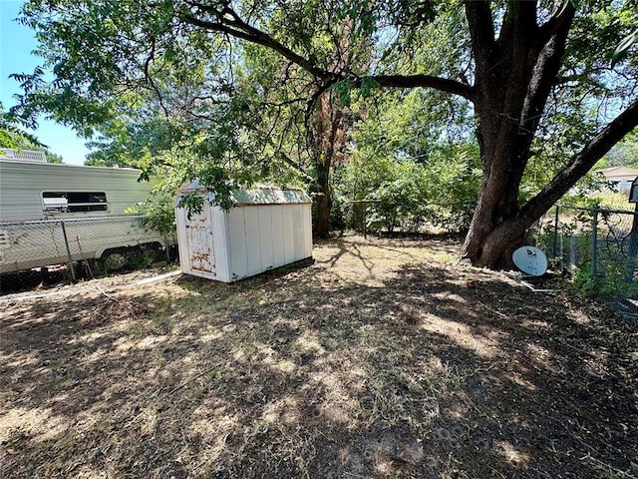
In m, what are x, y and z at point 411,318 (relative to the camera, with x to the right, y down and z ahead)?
(1.12, 0.96, 3.32)

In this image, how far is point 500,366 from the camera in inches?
93.0

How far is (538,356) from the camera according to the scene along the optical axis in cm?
249

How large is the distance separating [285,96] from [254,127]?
5.76 ft

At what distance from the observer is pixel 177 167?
5.95m

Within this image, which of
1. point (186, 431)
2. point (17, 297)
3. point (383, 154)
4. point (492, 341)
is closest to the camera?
point (186, 431)

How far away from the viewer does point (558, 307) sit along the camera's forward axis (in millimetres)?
3496

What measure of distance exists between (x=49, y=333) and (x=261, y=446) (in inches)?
129

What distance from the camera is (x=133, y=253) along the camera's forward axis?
668 centimetres

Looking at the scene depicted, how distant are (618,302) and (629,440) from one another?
229 cm

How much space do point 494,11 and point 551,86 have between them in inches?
75.7

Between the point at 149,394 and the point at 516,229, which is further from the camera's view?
the point at 516,229

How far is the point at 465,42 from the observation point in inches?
222

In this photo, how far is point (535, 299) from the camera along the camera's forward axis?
12.4ft

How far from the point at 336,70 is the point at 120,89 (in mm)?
4125

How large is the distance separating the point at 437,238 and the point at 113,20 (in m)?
9.45

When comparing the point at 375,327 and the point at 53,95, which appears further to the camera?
the point at 53,95

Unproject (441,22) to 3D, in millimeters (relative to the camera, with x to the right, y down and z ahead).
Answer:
(2527, -4487, 5676)

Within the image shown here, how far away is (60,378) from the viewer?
2.41 metres

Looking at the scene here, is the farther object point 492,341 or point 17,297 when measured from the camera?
point 17,297

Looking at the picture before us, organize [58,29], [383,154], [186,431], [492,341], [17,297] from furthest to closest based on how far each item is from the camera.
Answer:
[383,154] > [17,297] > [58,29] > [492,341] > [186,431]

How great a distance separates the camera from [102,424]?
187cm

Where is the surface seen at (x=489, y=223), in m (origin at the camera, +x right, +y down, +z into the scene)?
(3.20, -0.31, 5.14)
